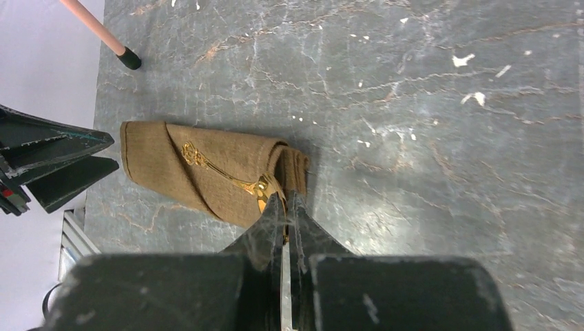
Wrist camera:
Q: Roughly how far is the spot at pixel (218, 101) from the napkin at (222, 150) in the actual scene?
A: Approximately 7.5 centimeters.
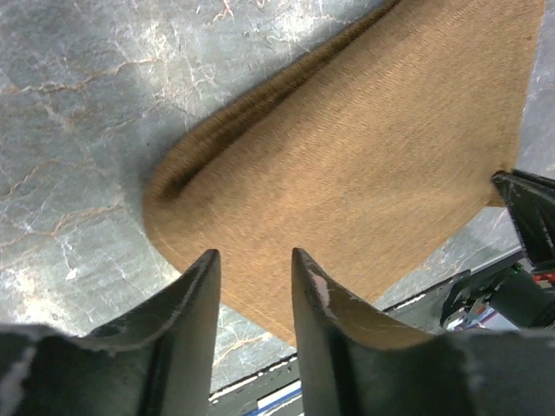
Q: Roughly how far is the napkin at (371, 147) from the spot at pixel (197, 262) in the actual scene?
A: Approximately 13.6 centimeters.
